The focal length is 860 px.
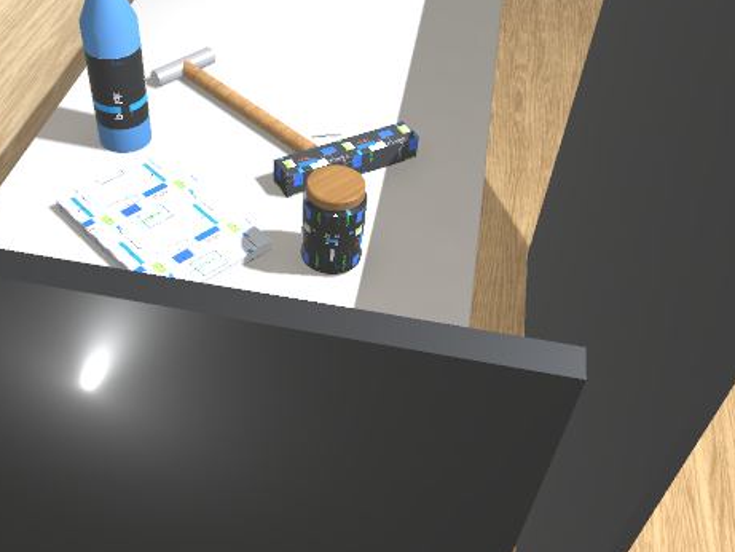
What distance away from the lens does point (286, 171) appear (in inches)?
45.00

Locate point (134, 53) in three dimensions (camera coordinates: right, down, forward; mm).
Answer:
(-309, -295, 1120)

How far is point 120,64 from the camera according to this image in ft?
3.649

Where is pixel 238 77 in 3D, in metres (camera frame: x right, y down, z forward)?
(-0.208, -0.318, 1.368)

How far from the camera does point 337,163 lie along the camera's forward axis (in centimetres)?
117.0

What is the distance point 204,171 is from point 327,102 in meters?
0.249

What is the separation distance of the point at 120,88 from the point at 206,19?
1.342 ft

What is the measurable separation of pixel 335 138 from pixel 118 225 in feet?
1.182

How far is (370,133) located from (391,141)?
3.3 cm

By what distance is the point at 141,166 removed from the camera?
116.4cm

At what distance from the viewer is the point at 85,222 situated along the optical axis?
3.525 ft

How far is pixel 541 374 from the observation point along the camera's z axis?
0.400 m

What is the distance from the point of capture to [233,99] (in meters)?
1.282

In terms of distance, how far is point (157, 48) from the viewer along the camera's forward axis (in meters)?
1.414

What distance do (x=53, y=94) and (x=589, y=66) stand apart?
115.9 cm

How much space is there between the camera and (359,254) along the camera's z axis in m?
1.062

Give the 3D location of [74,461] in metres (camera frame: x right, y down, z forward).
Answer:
(-0.187, 0.118, 0.526)
